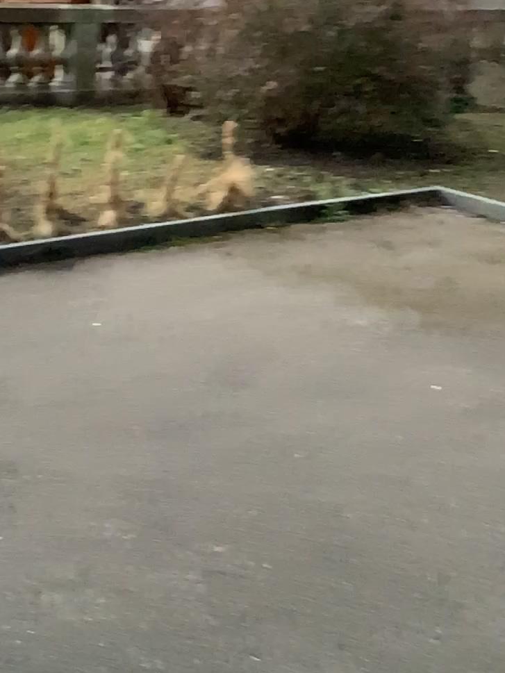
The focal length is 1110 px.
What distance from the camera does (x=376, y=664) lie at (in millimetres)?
2579

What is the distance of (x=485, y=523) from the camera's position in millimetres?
3216

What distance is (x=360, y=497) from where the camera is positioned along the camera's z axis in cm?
332

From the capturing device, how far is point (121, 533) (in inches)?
119

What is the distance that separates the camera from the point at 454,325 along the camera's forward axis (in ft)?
15.8

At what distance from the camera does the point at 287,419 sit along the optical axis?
3808 mm

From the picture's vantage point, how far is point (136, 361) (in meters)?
4.22

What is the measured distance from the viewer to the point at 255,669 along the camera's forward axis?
2.53 metres

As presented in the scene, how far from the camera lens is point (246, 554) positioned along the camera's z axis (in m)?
2.97
